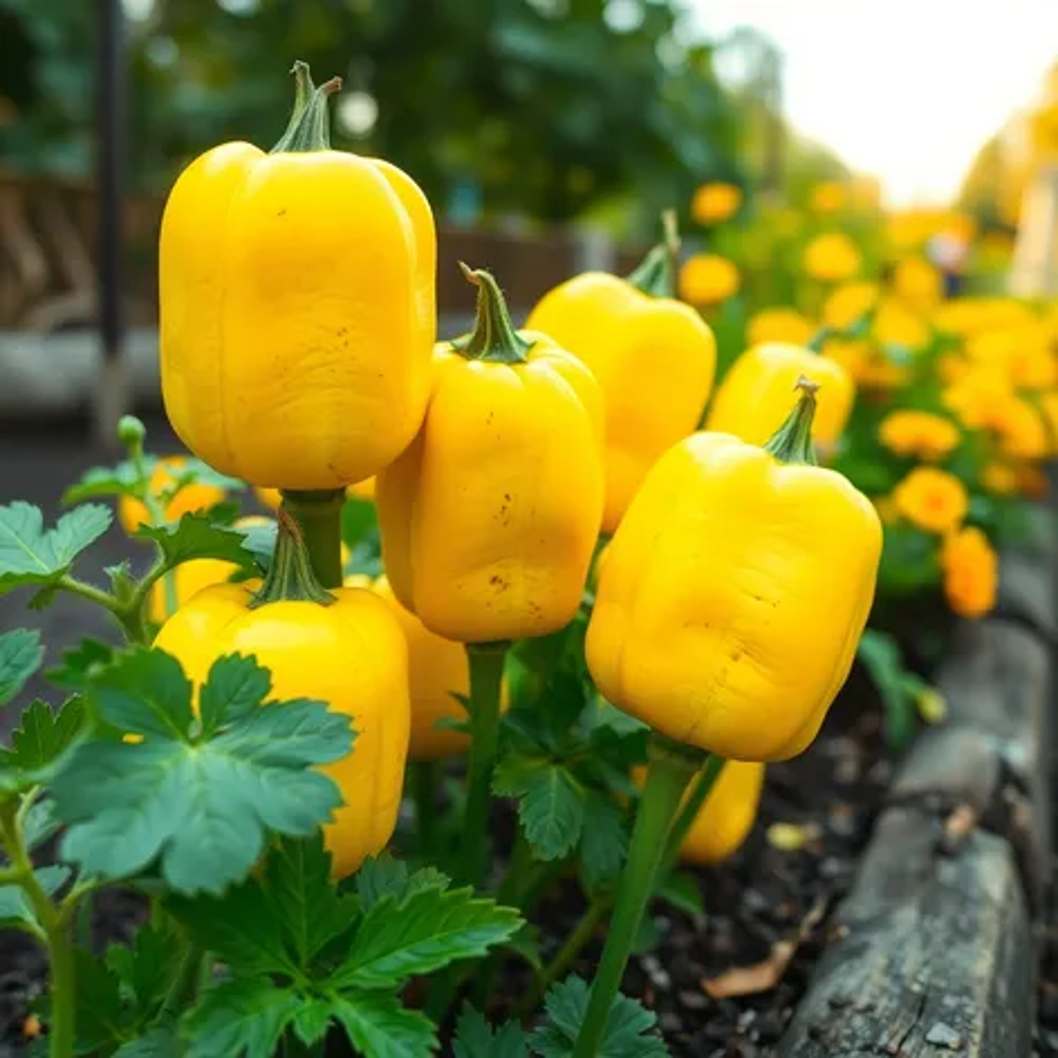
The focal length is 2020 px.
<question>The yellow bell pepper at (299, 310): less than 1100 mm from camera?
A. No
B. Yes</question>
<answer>B</answer>
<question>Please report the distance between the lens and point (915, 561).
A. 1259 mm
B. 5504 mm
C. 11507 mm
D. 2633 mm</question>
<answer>A</answer>
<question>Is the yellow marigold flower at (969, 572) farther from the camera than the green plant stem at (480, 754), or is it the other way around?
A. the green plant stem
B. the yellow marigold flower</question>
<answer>B</answer>
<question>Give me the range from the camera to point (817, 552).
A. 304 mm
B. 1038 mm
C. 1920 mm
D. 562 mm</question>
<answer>D</answer>
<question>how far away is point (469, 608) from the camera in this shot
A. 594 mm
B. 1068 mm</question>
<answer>A</answer>
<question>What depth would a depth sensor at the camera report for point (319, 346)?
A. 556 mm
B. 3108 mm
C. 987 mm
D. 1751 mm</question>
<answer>A</answer>
